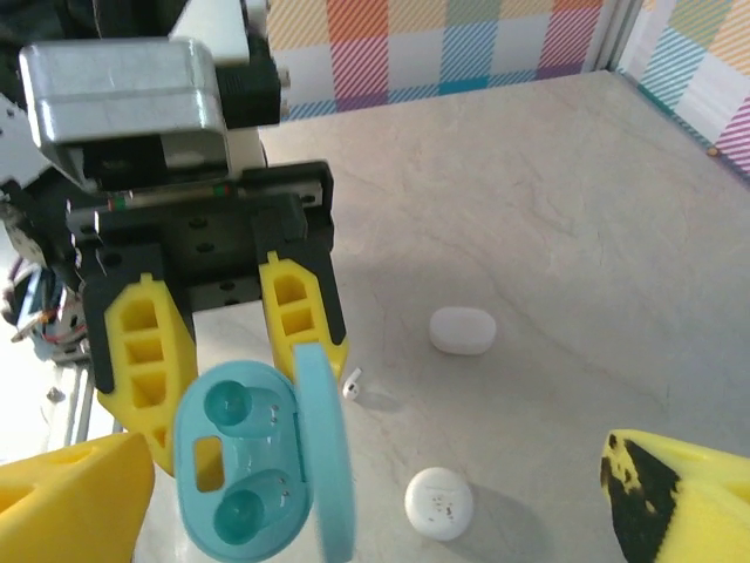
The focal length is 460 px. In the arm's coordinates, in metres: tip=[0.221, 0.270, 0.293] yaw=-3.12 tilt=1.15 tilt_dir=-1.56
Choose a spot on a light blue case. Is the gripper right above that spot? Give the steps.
Light blue case: at (285, 450)
Spot straight below the gripper: below the picture
Offset right in the picture ≈ -0.028 m
Offset up in the picture ≈ 0.018 m
Picture right, in the arm's axes = (cos(yaw), sin(yaw)) = (cos(-3.12), sin(-3.12)) = (-1.000, -0.022)
Picture up, in the arm's axes = (-sin(yaw), cos(yaw)) = (0.022, -1.000)
Move = offset right × picture right + offset up × picture up = -0.028 × (-1.000, -0.022) + 0.018 × (0.022, -1.000) = (0.028, -0.017) m
Target = tip + move = (0.221, 0.270) + (0.028, -0.017) = (0.249, 0.253) m
Distance to move = √(0.028² + (-0.017)²) = 0.033 m
Lined up (within 0.02 m)? 0.033 ≥ 0.02, so no
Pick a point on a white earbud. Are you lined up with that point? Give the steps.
White earbud: at (349, 389)
Spot straight below the gripper: below the picture
Offset right in the picture ≈ -0.019 m
Offset up in the picture ≈ 0.153 m
Picture right, in the arm's axes = (cos(yaw), sin(yaw)) = (cos(-3.12), sin(-3.12)) = (-1.000, -0.022)
Picture up, in the arm's axes = (-sin(yaw), cos(yaw)) = (0.022, -1.000)
Move = offset right × picture right + offset up × picture up = -0.019 × (-1.000, -0.022) + 0.153 × (0.022, -1.000) = (0.022, -0.153) m
Target = tip + move = (0.221, 0.270) + (0.022, -0.153) = (0.243, 0.117) m
Distance to move = √(0.022² + (-0.153)²) = 0.155 m
Lined up (within 0.02 m)? 0.155 ≥ 0.02, so no
